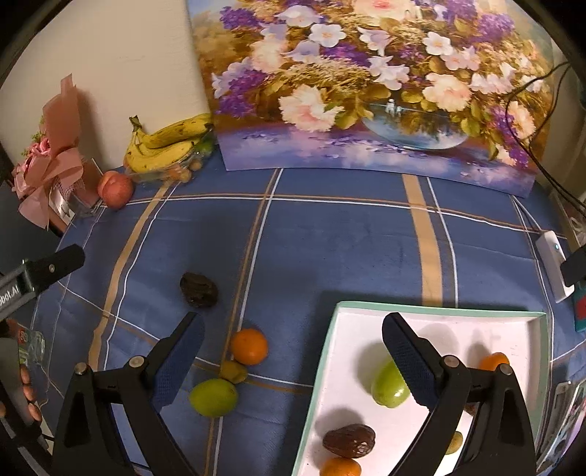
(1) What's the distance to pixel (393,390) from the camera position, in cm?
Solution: roughly 14.3 cm
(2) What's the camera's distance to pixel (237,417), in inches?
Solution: roughly 6.9 in
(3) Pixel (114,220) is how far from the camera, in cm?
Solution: roughly 36.1 cm
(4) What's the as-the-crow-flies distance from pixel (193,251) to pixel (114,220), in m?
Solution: roughly 0.264 m
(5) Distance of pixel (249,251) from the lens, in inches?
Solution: roughly 10.5 in
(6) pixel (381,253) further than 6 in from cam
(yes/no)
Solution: yes
